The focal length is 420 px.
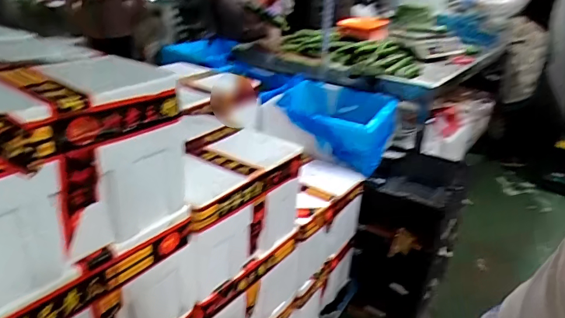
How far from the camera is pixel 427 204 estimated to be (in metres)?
1.431

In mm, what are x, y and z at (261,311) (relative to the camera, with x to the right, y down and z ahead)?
(-75, 536, 1496)

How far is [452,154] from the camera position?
6.643 ft

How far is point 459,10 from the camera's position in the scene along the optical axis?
2.298m

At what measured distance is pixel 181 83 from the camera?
4.640ft

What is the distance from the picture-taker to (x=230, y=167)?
938 mm

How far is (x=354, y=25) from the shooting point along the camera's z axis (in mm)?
1969

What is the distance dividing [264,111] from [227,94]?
0.139 metres

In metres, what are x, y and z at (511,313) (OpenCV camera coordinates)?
(0.185, 0.125, 0.344)

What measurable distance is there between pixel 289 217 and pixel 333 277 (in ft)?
1.434

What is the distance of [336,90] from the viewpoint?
1.706 m

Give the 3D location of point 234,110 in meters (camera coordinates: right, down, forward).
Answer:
(-0.159, -0.163, 1.423)

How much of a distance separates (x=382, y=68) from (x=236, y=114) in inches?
24.26

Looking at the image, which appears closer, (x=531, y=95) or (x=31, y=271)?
(x=31, y=271)

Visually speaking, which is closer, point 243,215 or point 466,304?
point 243,215

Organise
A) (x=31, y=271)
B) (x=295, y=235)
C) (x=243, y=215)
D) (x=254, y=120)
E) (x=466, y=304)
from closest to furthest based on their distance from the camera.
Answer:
(x=31, y=271) < (x=243, y=215) < (x=295, y=235) < (x=254, y=120) < (x=466, y=304)

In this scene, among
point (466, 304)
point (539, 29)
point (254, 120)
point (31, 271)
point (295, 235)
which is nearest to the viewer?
point (31, 271)

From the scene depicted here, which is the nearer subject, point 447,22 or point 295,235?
point 295,235

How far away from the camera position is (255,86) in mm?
1445

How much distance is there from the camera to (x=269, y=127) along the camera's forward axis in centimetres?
146.1

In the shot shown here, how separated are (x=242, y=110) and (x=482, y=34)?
1.368 meters

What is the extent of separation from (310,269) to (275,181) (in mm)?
645

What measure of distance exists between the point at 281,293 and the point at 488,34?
1607mm
